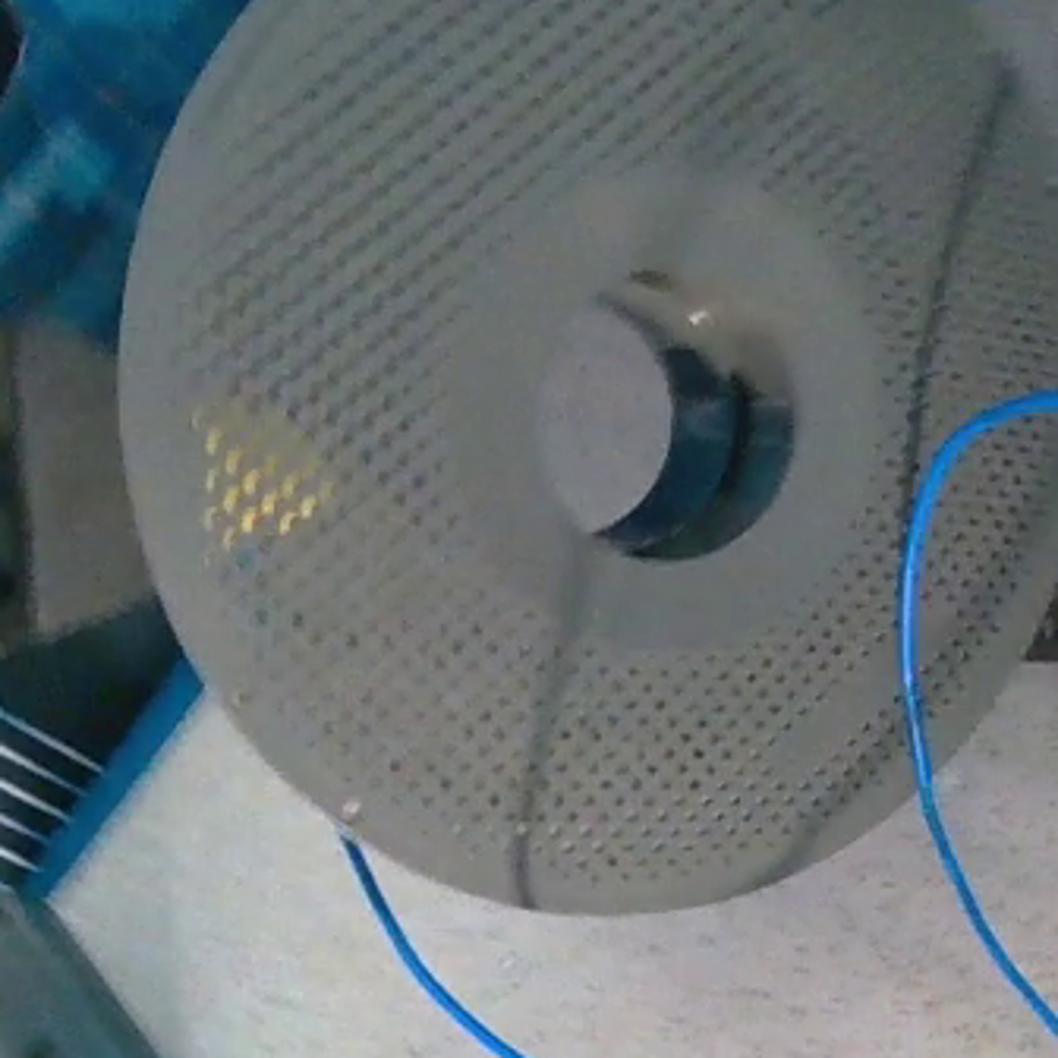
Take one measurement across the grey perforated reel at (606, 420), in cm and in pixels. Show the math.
True size ≈ 16.1 cm
Edges: (124, 420), (958, 420)
Size in pixels = 958 − 124 = 834 px
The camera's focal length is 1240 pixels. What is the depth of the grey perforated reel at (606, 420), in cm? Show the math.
Distance = focal length × true size ÷ size in pixels = 1240 × 16.1 ÷ 834 = 23.9 cm
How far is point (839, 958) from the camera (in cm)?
42.3
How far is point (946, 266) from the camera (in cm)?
24.5
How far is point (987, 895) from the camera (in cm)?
40.4
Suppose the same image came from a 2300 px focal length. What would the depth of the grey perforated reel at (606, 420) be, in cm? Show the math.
Distance = focal length × true size ÷ size in pixels = 2300 × 16.1 ÷ 834 = 44.4 cm
